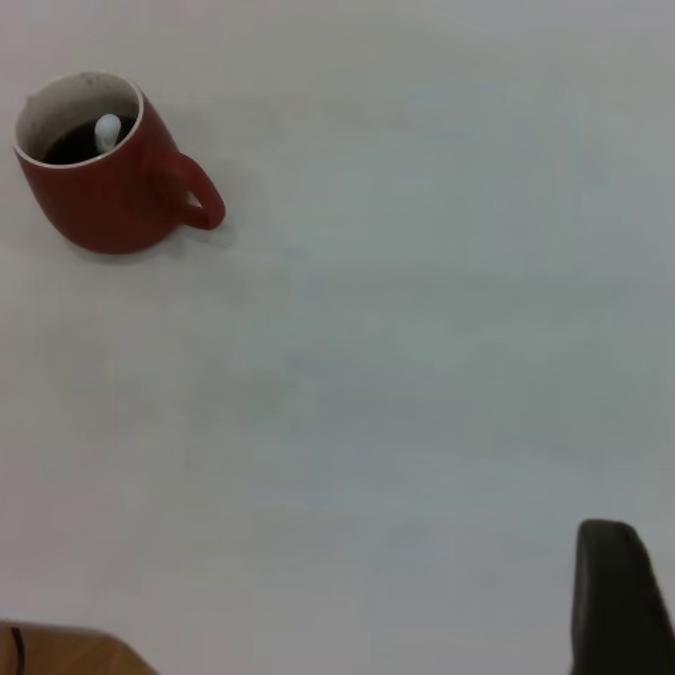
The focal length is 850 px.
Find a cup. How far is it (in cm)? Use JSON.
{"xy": [110, 177], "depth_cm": 51.6}
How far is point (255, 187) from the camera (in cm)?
60.4
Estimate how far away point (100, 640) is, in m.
0.461
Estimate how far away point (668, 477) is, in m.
0.498
